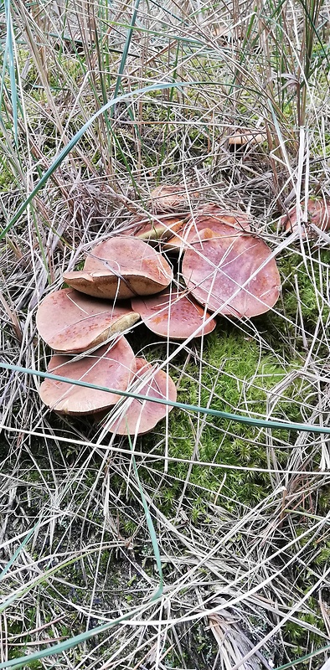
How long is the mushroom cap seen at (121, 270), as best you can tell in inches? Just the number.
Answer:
2.7
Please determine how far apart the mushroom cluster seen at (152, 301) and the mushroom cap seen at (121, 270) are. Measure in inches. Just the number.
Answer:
1.3
